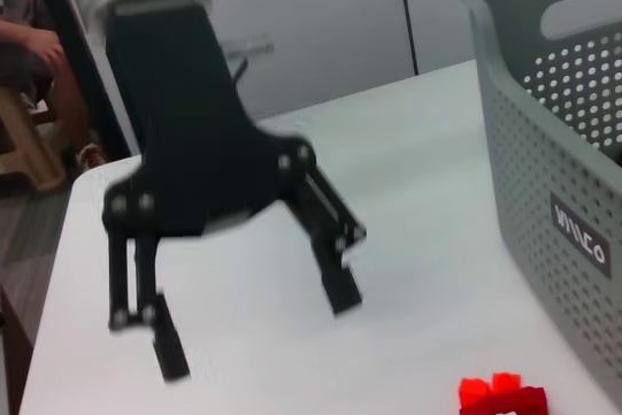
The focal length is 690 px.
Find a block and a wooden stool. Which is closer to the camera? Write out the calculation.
Block: pixel (503, 400), depth ≈ 38.0 cm
Wooden stool: pixel (14, 129), depth ≈ 231.1 cm
Compare the depths: 38.0 < 231.1
Answer: block
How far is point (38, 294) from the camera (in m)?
1.913
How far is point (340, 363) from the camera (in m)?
0.448
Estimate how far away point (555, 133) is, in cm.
33.0
